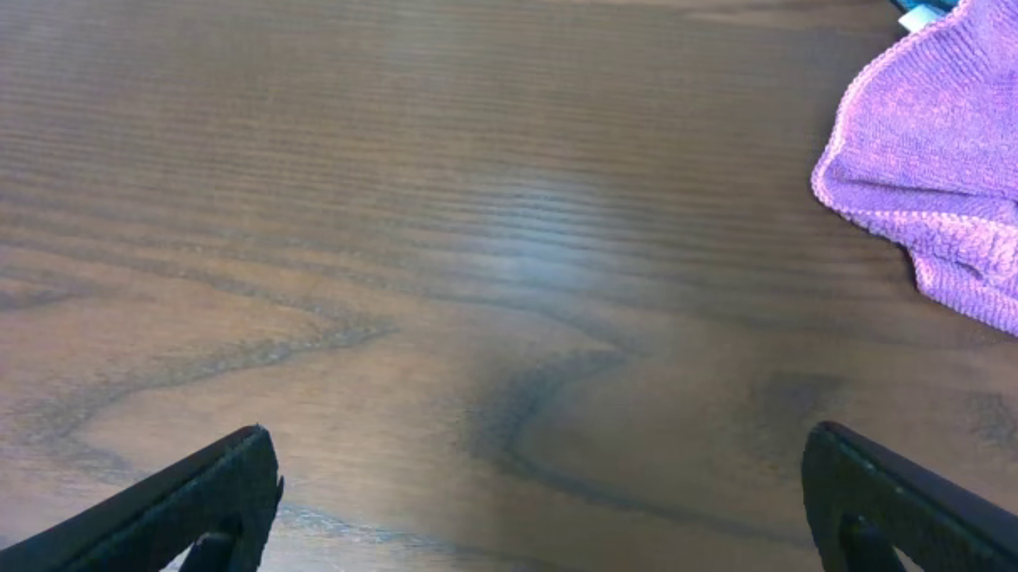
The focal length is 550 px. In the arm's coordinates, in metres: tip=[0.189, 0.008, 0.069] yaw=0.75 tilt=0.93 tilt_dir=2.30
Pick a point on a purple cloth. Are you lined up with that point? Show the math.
Purple cloth: at (945, 170)
Going straight down, the gripper lands at: (523, 509)
Offset right in the image ~ 0.157 m
Offset up in the image ~ 0.115 m
Image right, in the arm's axes = (cos(yaw), sin(yaw)) = (cos(0.75), sin(0.75)) = (0.732, 0.682)
Image up, in the arm's axes = (-sin(yaw), cos(yaw)) = (-0.682, 0.732)
Move = offset right * image right + offset up * image up = 0.157 * (0.732, 0.682) + 0.115 * (-0.682, 0.732) = (0.036, 0.191) m
Goal = tip + move = (0.189, 0.008) + (0.036, 0.191) = (0.225, 0.199) m
Length of the move = sqrt(0.036**2 + 0.191**2) = 0.194 m
Lined up (within 0.02 m)? 0.194 >= 0.02, so no
